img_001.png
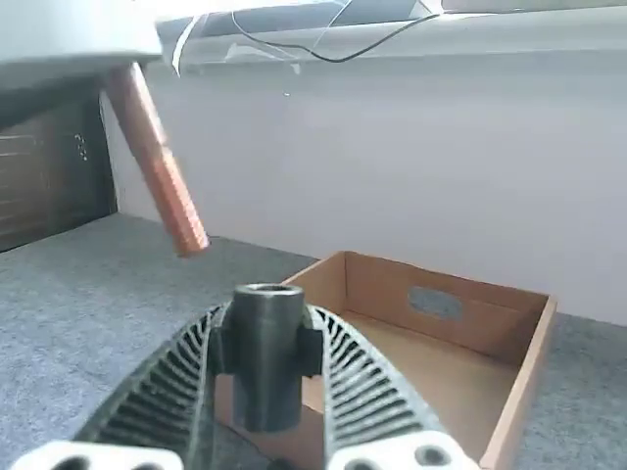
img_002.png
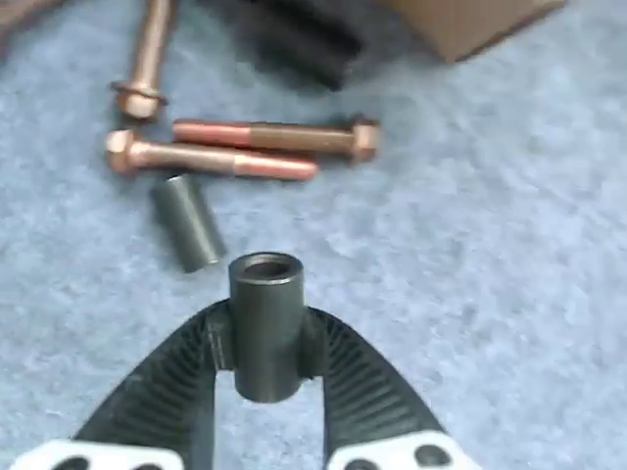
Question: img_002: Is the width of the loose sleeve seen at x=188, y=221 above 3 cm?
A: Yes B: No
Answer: B

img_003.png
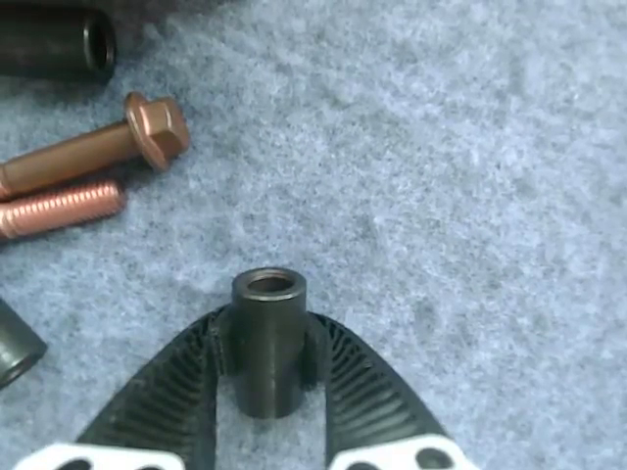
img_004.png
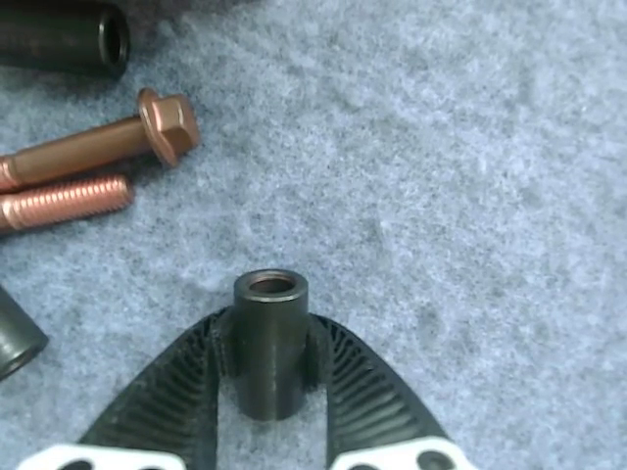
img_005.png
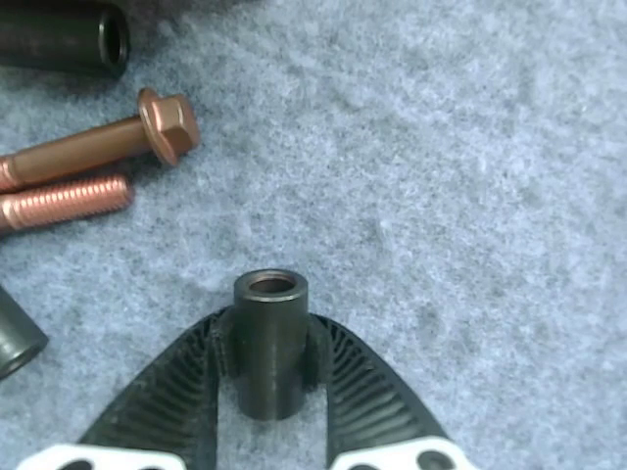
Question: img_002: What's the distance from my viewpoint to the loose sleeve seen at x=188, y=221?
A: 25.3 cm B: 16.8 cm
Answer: B

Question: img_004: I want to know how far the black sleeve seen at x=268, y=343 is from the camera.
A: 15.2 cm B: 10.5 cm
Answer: B

